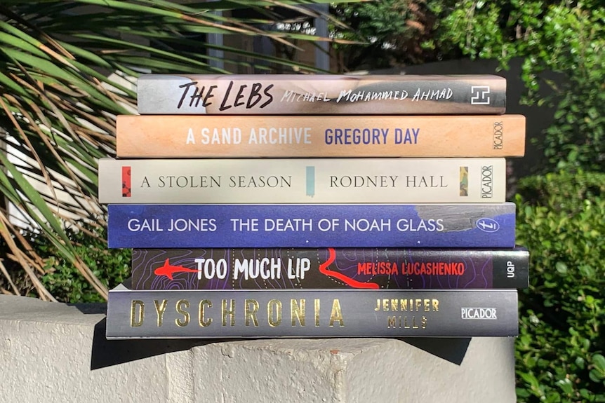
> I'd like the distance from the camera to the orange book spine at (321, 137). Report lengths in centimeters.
approximately 51.4 cm
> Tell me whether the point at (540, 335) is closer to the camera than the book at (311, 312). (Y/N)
N
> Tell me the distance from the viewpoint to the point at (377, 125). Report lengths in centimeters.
approximately 51.5 cm
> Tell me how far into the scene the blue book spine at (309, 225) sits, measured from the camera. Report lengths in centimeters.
approximately 51.6 cm
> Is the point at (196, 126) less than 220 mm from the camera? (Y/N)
N
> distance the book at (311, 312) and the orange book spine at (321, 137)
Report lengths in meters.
approximately 0.101 m
